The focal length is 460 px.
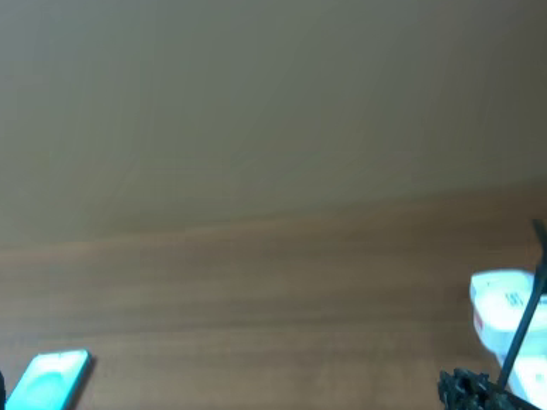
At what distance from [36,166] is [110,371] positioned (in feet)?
1.223

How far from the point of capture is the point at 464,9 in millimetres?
547

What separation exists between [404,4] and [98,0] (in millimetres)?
365

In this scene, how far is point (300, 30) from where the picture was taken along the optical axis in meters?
0.562

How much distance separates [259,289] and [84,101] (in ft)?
1.158

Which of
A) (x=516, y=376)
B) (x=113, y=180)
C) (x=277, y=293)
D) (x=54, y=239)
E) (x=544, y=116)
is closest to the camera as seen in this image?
(x=516, y=376)

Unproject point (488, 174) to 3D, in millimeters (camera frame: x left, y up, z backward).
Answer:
(-280, 39, -634)

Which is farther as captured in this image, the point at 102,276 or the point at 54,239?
the point at 54,239

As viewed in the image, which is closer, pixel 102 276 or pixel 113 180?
pixel 102 276

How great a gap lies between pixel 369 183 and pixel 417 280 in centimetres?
19.1

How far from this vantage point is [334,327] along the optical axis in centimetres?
44.5

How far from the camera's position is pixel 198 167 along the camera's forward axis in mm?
648

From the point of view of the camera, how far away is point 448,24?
55.4 centimetres

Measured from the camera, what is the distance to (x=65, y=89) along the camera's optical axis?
1.986 feet

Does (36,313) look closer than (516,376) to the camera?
No

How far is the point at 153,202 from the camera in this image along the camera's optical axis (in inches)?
26.68

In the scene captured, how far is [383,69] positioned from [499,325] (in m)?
0.343

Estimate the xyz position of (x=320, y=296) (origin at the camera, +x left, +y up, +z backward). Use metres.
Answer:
(-0.048, -0.097, -0.491)

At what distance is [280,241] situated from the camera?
1.993 feet

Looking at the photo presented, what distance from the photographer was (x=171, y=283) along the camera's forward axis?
0.558m

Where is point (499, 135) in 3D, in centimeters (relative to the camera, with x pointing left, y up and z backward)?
(-28.2, 8.7, -61.0)

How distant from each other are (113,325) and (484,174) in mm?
507

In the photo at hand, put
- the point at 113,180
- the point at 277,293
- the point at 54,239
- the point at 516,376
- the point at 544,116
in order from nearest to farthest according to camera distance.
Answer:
the point at 516,376, the point at 277,293, the point at 544,116, the point at 113,180, the point at 54,239
